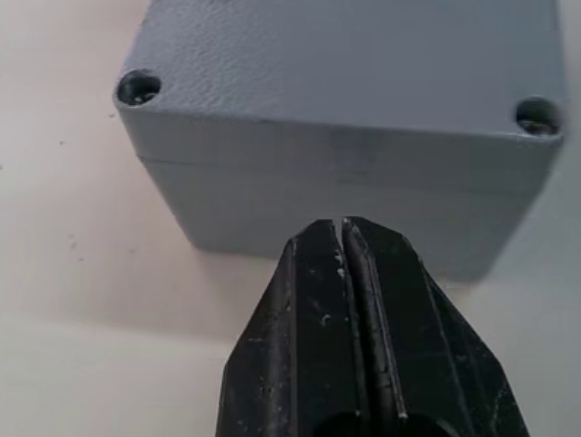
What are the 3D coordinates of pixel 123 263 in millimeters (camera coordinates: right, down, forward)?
(-43, 11, 147)

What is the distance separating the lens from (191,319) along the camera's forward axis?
139 millimetres

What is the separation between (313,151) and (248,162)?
0.014 meters

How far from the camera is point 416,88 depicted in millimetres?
92

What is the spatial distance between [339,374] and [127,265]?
3.85 inches

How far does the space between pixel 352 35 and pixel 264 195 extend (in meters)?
0.035

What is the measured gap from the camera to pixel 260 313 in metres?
0.077

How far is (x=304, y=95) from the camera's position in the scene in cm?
9.1

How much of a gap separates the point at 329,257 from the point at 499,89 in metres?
0.038

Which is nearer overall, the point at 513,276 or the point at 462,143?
the point at 462,143

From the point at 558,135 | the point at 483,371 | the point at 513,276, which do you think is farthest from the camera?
the point at 513,276

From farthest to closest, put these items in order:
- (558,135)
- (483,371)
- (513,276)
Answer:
1. (513,276)
2. (558,135)
3. (483,371)

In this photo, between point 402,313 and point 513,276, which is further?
point 513,276

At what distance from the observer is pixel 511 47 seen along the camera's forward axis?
9.6cm

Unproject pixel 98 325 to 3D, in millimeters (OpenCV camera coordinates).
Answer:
(-47, 26, 140)

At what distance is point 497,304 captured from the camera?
0.134m

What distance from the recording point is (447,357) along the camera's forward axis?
0.063 metres

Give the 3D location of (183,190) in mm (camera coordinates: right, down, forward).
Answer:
(-22, -6, 119)

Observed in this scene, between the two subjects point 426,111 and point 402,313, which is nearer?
point 402,313

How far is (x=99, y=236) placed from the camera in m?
0.151

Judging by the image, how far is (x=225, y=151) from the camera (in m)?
0.103

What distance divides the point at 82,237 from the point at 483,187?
0.103 m
